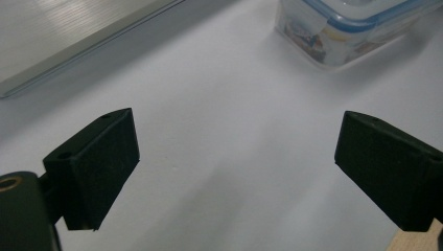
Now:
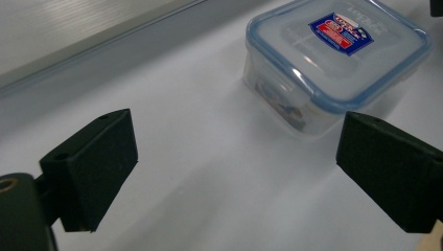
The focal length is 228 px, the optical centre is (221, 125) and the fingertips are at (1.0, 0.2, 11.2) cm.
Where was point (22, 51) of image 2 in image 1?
[29, 55]
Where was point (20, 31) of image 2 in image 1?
[27, 38]
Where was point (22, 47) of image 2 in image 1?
[29, 51]
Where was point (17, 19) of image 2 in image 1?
[24, 28]
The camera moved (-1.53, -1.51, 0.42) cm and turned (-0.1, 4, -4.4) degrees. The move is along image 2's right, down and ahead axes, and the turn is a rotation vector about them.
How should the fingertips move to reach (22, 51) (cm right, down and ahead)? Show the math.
Match in image 1: (29, 55)
Lens distortion: small
With the camera's turn undone = (29, 55) rotated by (0.1, -4, 4.4) degrees = (6, 34)
Shift in y = 34 - 51 = -17 px
Pixels from centre = 34 - 125 = -91 px
Depth = (focal length * move down - pixels from centre * move ahead) / shift = (228 * (-1.51) - (-91) * 0.42) / (-17) = (-344.28 - (-38.22)) / (-17) = -306.06 / (-17) = 18.0 cm
Right of the camera ≈ -15.9 cm
Down from the camera ≈ -5.9 cm
Offset = (right, down, depth) - fingertips = (-15.9, -5.9, 18.0) - (1.0, 0.2, 11.2) = (-16.9, -6.1, 6.8) cm
If I closed now, would that point be between the fingertips? no
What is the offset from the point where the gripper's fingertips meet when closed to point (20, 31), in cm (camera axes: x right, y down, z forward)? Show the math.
Match in image 1: (27, 38)
Lens distortion: small, but the shift is too small to rely on once the turn is undone
Estimated depth ≈ 18.3 cm
Right of the camera ≈ -16.3 cm
Down from the camera ≈ -7.6 cm
Offset = (right, down, depth) - fingertips = (-16.3, -7.6, 18.3) - (1.0, 0.2, 11.2) = (-17.3, -7.8, 7.1) cm
If I closed now, would that point be between the fingertips? no
